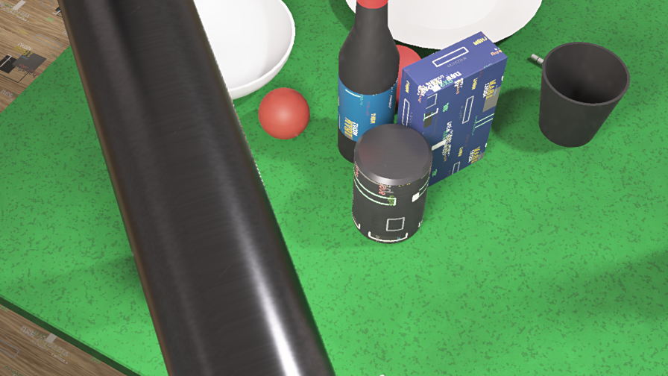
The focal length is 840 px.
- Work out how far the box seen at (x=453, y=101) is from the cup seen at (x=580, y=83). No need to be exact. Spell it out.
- twenty-two centimetres
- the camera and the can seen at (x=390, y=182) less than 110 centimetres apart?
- yes
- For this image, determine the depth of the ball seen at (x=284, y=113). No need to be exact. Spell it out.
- eighty-nine centimetres
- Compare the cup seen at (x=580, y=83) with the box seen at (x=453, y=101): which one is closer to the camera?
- the box
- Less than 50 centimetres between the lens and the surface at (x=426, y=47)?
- no
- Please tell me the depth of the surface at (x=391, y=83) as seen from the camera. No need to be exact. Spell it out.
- eighty-two centimetres
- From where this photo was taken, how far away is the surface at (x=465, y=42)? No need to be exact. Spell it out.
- eighty centimetres
